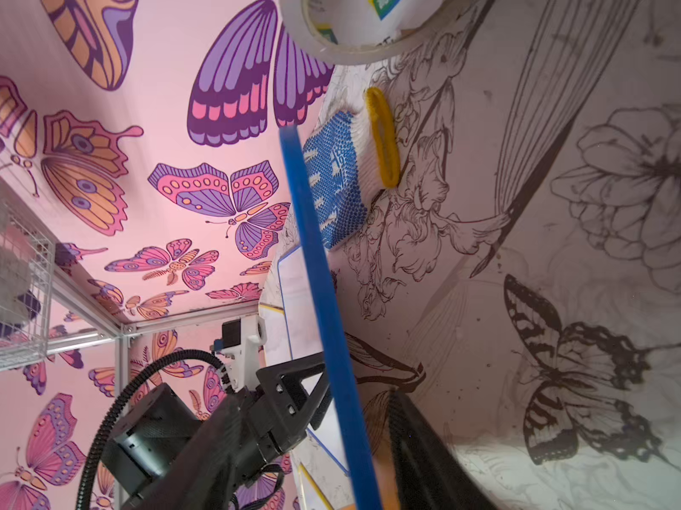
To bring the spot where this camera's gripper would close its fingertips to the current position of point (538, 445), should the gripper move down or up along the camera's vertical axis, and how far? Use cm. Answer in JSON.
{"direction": "down", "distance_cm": 4.2}

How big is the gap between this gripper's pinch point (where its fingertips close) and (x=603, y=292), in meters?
0.124

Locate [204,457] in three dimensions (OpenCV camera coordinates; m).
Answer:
(-0.033, 0.045, 0.066)

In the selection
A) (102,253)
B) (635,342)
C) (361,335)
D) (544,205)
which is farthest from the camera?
(102,253)

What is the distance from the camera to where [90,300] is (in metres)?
0.558

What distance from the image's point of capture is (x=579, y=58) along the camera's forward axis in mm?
125

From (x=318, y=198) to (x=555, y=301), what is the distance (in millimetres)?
261

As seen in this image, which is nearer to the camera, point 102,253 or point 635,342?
point 635,342

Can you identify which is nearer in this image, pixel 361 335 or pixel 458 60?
pixel 458 60

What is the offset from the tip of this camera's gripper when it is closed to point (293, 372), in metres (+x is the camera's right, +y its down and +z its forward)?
(-0.039, 0.060, 0.189)

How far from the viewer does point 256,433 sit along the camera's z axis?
265 millimetres

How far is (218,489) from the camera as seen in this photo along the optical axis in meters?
0.078

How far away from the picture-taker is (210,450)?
0.069 meters

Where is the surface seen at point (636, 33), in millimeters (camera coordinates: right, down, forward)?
(103, -73, 110)

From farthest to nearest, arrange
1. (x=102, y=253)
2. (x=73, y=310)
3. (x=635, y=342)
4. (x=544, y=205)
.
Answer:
(x=73, y=310) → (x=102, y=253) → (x=544, y=205) → (x=635, y=342)

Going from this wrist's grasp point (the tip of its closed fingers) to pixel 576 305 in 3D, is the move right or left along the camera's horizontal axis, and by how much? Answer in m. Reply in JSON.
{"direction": "right", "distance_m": 0.111}

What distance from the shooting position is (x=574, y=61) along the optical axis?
0.412 ft

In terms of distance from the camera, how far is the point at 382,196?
0.251 m

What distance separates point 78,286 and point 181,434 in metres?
0.450

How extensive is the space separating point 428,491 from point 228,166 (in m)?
0.399

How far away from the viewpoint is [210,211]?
18.03 inches

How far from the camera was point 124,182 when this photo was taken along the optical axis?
0.352 meters

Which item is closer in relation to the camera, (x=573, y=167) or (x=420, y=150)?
(x=573, y=167)

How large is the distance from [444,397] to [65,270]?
62.8 centimetres

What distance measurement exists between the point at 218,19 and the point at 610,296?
318 mm

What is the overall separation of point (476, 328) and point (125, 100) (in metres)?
0.362

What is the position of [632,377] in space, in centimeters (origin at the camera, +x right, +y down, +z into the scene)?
(11.2, 4.4, 12.4)
